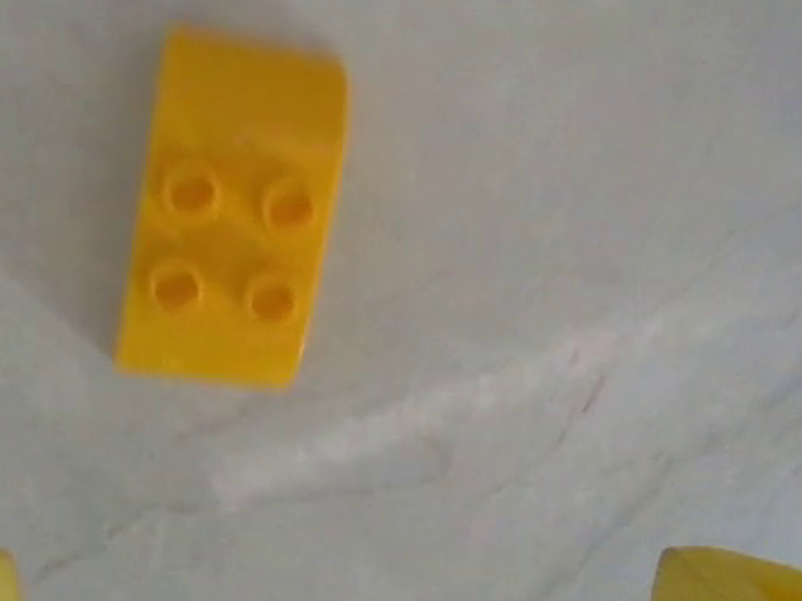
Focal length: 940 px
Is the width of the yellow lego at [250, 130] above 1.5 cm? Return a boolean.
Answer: true
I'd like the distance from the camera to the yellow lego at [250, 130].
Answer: 15.3 cm
